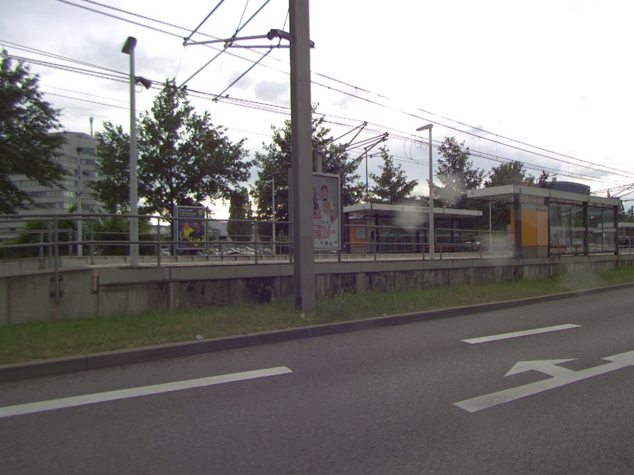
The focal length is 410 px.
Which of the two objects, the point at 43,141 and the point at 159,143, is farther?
the point at 159,143

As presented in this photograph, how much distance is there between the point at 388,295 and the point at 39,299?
22.3 feet

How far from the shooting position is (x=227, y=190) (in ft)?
106

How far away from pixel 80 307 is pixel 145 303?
0.97 meters

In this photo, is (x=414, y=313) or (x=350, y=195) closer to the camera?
(x=414, y=313)

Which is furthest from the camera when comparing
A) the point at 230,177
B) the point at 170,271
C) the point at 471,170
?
the point at 471,170

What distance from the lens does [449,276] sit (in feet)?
38.9

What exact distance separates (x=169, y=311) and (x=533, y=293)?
906 cm

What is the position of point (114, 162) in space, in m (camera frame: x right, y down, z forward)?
(-13.75, -4.88, 28.64)

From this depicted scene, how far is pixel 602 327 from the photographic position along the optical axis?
7.08 m

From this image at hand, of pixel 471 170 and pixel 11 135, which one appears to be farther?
pixel 471 170

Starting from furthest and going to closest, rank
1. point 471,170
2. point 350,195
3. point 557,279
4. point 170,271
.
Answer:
point 471,170, point 350,195, point 557,279, point 170,271

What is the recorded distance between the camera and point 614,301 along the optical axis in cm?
1018

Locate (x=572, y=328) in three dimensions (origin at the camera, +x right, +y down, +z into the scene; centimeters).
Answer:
(446, 152, 695)

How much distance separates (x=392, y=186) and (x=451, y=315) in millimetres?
36096

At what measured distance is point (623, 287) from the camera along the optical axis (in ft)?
42.8

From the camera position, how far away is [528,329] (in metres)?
6.83

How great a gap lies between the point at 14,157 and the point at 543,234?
90.6 ft

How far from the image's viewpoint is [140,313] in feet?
22.4

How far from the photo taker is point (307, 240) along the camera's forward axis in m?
8.08

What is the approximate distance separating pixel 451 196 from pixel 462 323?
1801 inches

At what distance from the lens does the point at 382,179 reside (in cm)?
4417

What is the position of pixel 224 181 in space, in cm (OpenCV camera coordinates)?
(-742, -437, 3353)
